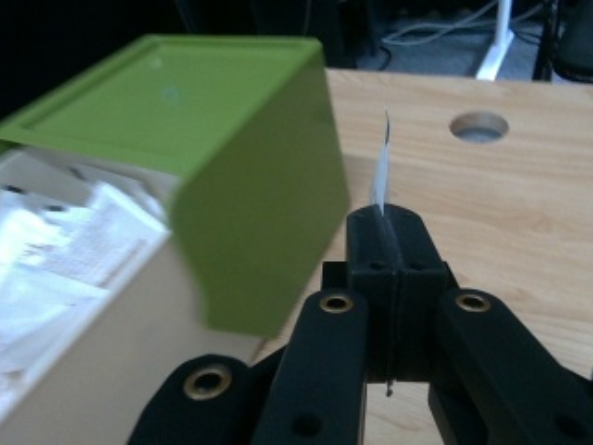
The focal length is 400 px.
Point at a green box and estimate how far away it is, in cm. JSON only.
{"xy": [201, 108], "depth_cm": 19.2}
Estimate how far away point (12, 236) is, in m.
0.209
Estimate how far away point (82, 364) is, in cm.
13.2
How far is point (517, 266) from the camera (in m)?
0.251
